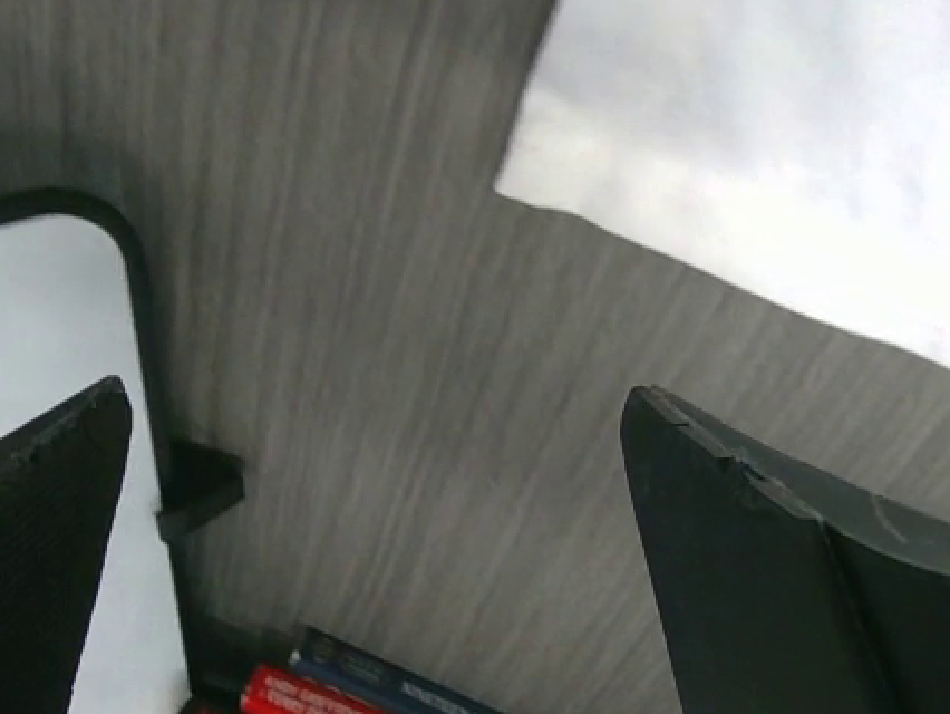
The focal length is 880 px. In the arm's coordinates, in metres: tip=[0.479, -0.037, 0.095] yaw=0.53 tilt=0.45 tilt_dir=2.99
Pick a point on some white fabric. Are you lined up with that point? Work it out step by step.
White fabric: at (826, 79)
Where the gripper would land: (502, 194)
Error right in the picture ≈ 0.063 m
Error up in the picture ≈ 0.037 m
Picture right, in the arm's axes = (cos(yaw), sin(yaw)) = (cos(0.53), sin(0.53)) = (0.863, 0.506)
Picture up, in the arm's axes = (-sin(yaw), cos(yaw)) = (-0.506, 0.863)
Move = error right * picture right + error up * picture up = 0.063 * (0.863, 0.506) + 0.037 * (-0.506, 0.863) = (0.036, 0.064) m
Target = tip + move = (0.479, -0.037) + (0.036, 0.064) = (0.515, 0.027) m
Length of the move = sqrt(0.036^2 + 0.064^2) = 0.073 m
Lined up (within 0.02 m)? 0.073 >= 0.02, so no
